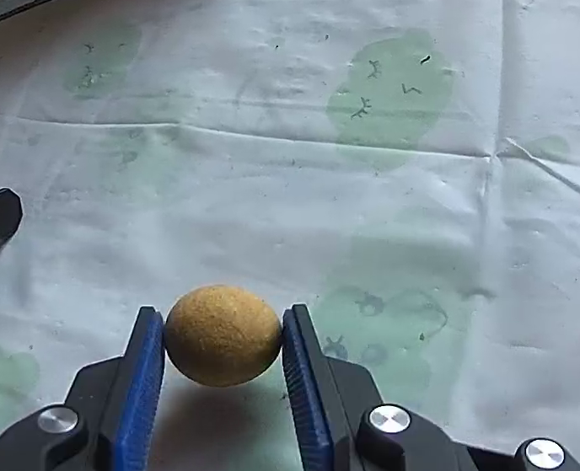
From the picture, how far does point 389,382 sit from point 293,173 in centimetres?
7.7

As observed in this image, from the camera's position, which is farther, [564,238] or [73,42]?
[73,42]

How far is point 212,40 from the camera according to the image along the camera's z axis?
0.744ft

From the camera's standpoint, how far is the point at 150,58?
23.2 centimetres

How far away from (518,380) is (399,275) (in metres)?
0.04

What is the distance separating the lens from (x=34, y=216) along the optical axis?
0.19 meters

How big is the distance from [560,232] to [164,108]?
6.19 inches

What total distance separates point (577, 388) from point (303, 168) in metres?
0.11

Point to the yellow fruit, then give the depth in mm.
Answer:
(222,334), 114 mm

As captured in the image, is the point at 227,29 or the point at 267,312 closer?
the point at 267,312

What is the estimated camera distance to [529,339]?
0.12 metres

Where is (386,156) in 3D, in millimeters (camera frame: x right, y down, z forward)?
(32, -25, 166)

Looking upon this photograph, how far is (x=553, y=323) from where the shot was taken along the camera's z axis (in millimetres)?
122

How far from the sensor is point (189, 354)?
0.12m

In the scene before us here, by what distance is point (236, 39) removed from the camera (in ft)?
0.73

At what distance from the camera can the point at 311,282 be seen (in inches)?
5.81

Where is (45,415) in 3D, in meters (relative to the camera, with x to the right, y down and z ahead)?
(-0.039, 0.031, 0.075)

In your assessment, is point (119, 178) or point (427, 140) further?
point (119, 178)
